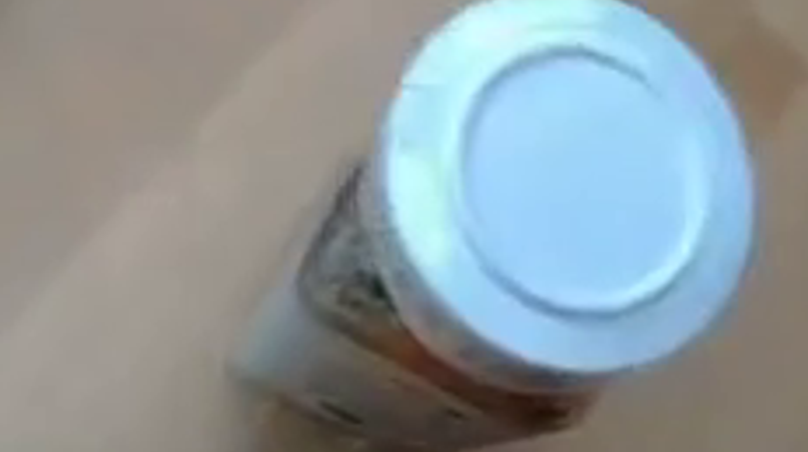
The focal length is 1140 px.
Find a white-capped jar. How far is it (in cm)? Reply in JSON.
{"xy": [522, 254], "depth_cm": 12.1}
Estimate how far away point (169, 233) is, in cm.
21.4
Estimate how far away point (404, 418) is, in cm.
16.6
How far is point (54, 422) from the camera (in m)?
0.203
